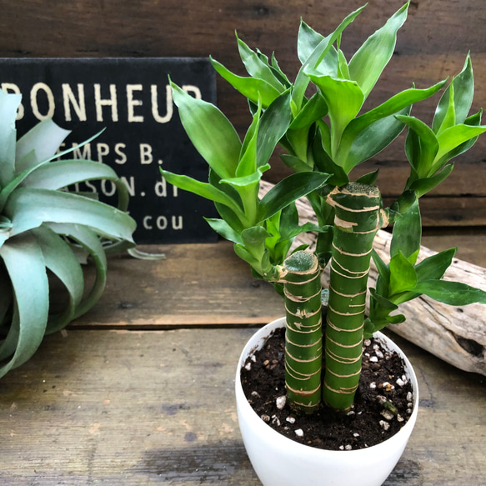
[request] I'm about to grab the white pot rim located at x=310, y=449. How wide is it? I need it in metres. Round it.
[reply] The estimated width of the white pot rim located at x=310, y=449 is 0.10 m.
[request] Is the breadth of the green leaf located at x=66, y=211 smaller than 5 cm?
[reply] yes
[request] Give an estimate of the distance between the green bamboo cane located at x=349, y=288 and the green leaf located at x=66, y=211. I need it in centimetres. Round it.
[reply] Measured point to point, the green bamboo cane located at x=349, y=288 and the green leaf located at x=66, y=211 are 24 cm apart.
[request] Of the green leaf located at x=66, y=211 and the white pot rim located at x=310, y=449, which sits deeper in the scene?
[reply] Of the green leaf located at x=66, y=211 and the white pot rim located at x=310, y=449, the one with the larger depth is the green leaf.
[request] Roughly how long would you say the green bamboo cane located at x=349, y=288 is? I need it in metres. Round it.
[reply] The longest visible dimension of the green bamboo cane located at x=349, y=288 is 0.12 m.
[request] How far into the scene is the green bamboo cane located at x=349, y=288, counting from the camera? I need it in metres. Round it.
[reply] In this image, the depth of the green bamboo cane located at x=349, y=288 is roughly 0.38 m.
